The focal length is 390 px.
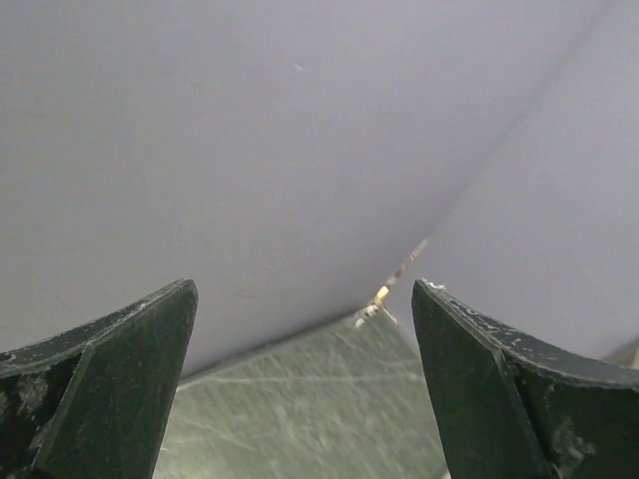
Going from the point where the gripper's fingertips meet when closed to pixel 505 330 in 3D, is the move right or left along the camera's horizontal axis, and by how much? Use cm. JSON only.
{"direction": "right", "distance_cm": 4.6}

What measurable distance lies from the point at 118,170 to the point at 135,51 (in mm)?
75

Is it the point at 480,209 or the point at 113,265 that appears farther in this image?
the point at 480,209

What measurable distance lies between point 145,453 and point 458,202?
2.052 ft

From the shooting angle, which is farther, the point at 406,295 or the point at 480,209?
the point at 406,295

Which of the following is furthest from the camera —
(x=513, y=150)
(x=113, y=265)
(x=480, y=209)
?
(x=480, y=209)

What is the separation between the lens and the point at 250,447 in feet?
1.557

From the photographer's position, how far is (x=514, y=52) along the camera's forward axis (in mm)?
424

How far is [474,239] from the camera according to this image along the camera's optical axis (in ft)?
2.102

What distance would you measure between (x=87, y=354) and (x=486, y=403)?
0.087m

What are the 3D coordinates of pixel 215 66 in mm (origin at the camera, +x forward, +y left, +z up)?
(238, 63, 108)

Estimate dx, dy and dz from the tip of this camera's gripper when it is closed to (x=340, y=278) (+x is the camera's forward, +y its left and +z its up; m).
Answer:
(0.450, -0.033, -0.037)

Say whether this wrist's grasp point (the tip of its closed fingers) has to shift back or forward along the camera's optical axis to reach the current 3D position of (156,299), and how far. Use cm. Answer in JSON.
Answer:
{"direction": "back", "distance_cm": 3.4}

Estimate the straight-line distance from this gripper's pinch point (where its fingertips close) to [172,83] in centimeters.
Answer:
16.3

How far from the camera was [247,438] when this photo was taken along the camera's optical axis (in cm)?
48.1

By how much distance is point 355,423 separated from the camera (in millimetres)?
561

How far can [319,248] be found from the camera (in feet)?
1.580

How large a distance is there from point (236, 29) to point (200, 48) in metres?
0.025

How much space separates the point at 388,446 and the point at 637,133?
52.3 centimetres

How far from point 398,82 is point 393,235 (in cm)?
28.2

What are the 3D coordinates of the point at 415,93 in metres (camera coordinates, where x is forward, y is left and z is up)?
(0.372, -0.093, 0.143)

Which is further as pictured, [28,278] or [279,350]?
[279,350]

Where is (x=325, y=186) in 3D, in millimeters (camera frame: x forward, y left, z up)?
(393, -8, 56)

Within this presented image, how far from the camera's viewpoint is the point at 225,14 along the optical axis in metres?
0.221

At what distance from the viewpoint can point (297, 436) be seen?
1.674 ft

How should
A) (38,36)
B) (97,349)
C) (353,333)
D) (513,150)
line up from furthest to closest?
(353,333) → (513,150) → (38,36) → (97,349)

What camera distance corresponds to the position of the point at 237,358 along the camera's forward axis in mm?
566
